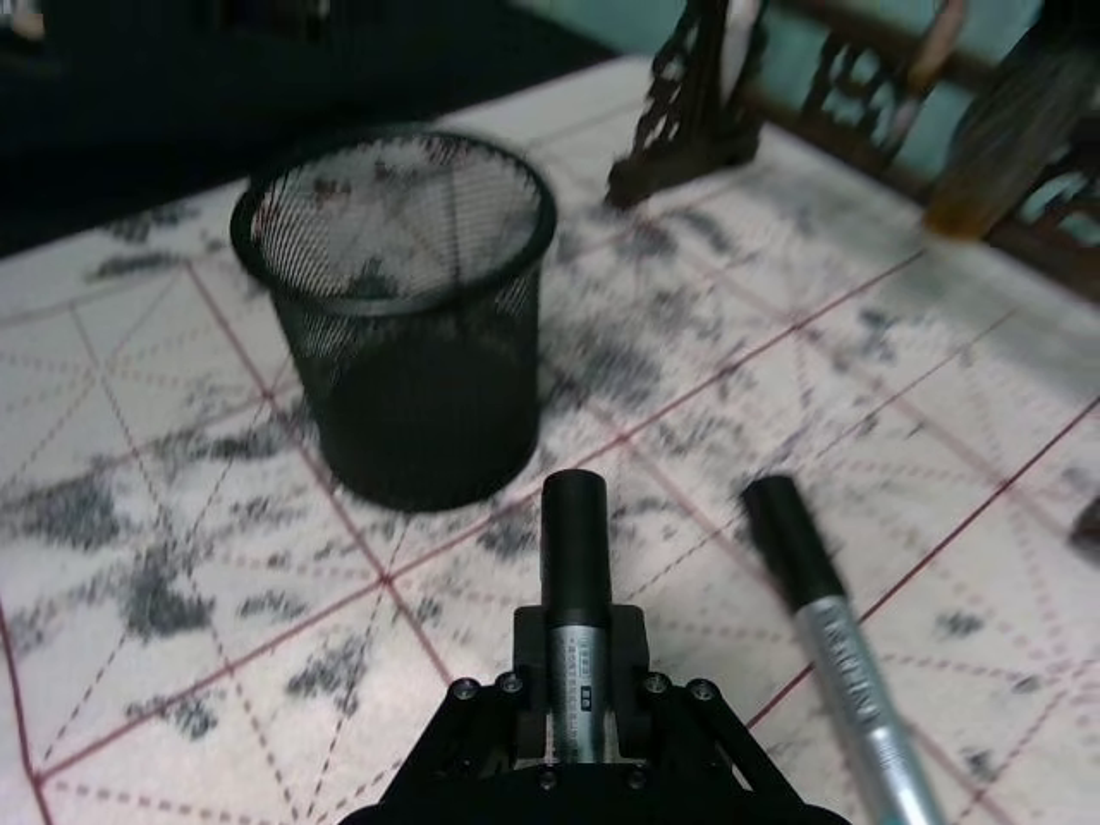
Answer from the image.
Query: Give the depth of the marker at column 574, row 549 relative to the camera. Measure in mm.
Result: about 167 mm
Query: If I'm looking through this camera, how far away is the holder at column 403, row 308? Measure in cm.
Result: about 16.2 cm
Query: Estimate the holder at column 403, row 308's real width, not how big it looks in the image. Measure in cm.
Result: about 7.6 cm
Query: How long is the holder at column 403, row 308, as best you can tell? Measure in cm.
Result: about 12.6 cm
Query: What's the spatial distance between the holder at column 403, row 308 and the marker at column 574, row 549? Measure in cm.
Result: about 7.2 cm
